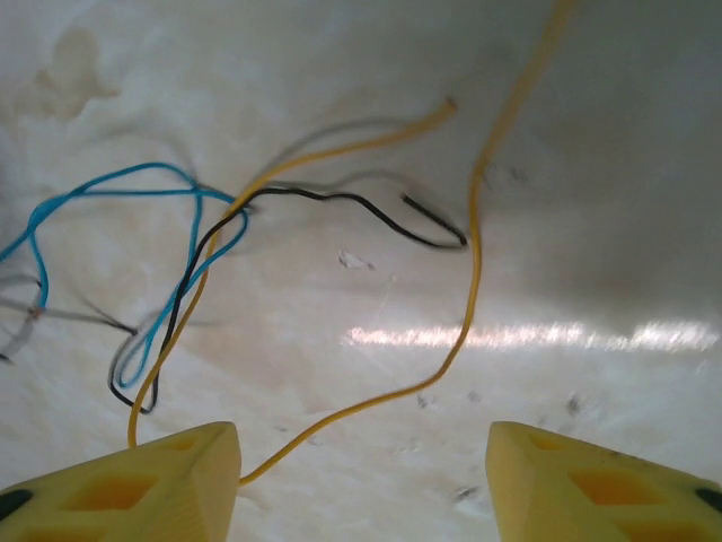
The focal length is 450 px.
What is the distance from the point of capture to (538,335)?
0.414 feet

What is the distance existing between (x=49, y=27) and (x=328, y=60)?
11.6 centimetres

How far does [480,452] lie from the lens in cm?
14.8

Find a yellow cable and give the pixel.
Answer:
(475, 260)

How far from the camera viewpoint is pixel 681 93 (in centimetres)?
9.5

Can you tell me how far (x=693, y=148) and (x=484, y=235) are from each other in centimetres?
5.0

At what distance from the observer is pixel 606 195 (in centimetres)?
10.8

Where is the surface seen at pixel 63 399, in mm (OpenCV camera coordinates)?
(-169, 70, 250)

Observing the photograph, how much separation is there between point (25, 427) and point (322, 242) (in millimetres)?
268

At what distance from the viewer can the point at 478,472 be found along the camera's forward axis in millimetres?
151

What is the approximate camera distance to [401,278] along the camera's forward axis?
0.138 metres

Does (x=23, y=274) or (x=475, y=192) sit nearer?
(x=475, y=192)

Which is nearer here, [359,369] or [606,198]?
[606,198]

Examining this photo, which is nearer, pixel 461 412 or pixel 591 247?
pixel 591 247

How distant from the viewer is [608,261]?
11.2 centimetres

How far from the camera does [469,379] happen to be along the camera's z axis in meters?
0.140

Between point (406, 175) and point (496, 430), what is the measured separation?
2.83 inches

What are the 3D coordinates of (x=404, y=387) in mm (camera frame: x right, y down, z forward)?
(15, 38, 151)
